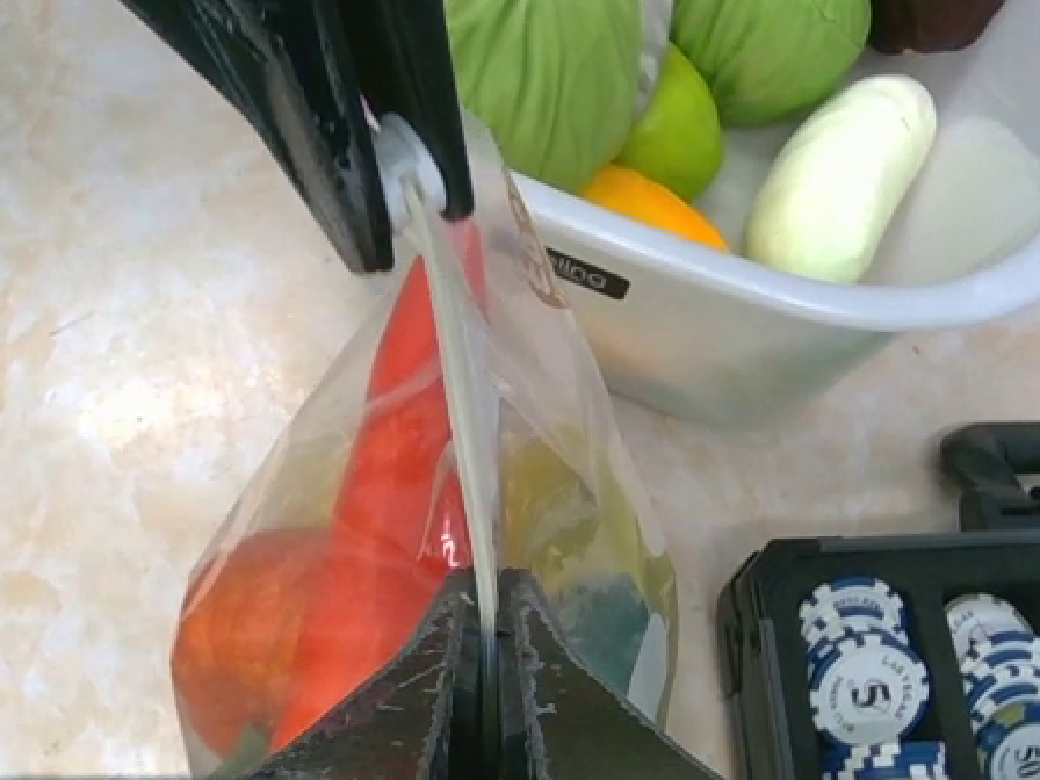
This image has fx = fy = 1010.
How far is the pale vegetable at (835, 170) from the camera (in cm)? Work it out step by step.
Physical size ≈ 4.9 cm
Endpoints: (786, 144), (896, 203)
Size in pixels = √((896 − 786)² + (203 − 144)²) = 125 px
Distance = focal length × physical size ÷ size in pixels = 1010 × 4.9 ÷ 125 = 39.6 cm
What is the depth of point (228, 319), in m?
0.402
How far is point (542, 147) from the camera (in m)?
0.299
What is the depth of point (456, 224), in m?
0.154
